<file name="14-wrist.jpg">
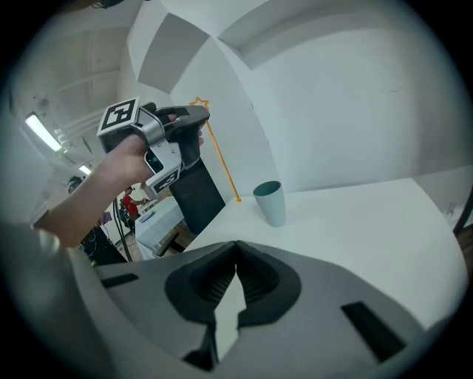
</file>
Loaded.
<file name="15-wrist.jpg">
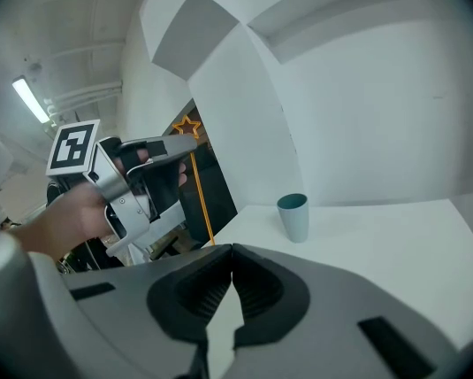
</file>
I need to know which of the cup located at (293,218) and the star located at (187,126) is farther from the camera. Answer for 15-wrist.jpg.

the cup

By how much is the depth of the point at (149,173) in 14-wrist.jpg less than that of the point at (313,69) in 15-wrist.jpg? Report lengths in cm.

22.4 centimeters

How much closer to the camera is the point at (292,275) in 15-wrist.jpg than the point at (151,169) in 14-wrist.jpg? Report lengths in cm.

6.9 centimeters

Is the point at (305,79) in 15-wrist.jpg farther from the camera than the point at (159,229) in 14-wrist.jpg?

no

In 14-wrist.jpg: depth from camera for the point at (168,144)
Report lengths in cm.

about 14.3 centimeters

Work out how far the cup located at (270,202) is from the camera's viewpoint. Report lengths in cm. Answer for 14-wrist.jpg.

about 26.8 centimeters

